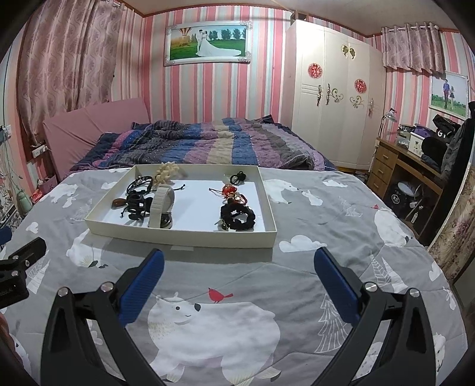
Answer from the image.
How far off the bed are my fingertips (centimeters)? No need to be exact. About 11 cm.
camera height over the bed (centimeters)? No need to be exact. About 21 cm.
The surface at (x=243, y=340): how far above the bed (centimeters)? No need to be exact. About 0 cm.
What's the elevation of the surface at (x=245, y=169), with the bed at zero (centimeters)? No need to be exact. About 2 cm.
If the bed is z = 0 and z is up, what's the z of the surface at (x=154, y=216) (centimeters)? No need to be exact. About 3 cm.
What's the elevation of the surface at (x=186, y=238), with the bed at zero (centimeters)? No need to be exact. About 2 cm.
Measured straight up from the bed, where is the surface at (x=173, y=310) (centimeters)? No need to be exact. About 0 cm.
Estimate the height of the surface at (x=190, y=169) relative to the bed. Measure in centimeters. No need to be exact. About 2 cm.
